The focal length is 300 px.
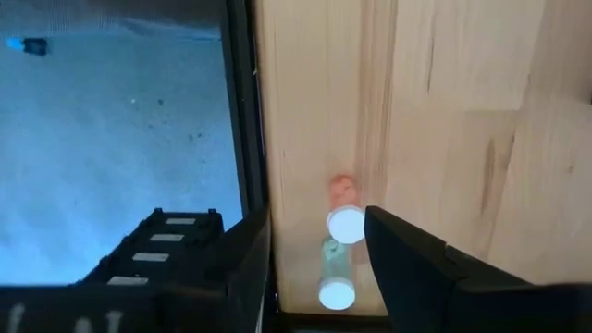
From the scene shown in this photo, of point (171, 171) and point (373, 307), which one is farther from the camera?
point (171, 171)

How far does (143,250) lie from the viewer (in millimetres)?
406

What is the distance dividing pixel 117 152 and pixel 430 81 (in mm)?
1257

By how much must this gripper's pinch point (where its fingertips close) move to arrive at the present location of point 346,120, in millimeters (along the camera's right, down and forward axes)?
(30, -53, 123)

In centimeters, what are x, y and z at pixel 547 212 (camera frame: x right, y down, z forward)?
(20.6, 3.9, 24.2)

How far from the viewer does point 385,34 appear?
0.676 ft

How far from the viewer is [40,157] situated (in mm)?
1233

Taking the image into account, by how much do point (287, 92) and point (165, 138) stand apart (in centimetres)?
103.6

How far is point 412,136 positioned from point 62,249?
1738 mm

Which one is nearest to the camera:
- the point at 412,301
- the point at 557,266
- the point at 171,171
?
the point at 412,301

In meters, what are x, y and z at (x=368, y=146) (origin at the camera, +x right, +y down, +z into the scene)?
(0.059, -0.015, 0.238)

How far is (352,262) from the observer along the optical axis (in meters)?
0.281

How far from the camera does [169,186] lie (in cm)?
122.1

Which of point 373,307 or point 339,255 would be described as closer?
point 339,255

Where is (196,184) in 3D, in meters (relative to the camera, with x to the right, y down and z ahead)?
(-0.394, 0.078, 1.205)

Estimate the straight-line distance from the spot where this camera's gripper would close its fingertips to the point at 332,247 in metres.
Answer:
0.167

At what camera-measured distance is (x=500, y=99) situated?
214mm

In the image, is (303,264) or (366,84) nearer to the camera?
(366,84)

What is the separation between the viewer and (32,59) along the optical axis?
1081 millimetres

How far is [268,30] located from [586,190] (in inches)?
10.73

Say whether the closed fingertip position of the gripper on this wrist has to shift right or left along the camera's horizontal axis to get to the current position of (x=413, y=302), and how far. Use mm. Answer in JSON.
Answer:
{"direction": "right", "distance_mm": 17}

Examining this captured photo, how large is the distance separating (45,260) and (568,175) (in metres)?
1.945

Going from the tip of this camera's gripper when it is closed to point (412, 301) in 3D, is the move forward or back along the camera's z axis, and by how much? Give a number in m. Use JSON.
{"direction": "back", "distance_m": 0.039}

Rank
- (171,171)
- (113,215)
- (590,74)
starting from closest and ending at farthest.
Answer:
(590,74)
(171,171)
(113,215)

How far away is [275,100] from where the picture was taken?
232 mm

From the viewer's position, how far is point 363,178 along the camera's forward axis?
0.248m

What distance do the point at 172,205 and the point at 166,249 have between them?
3.007 ft
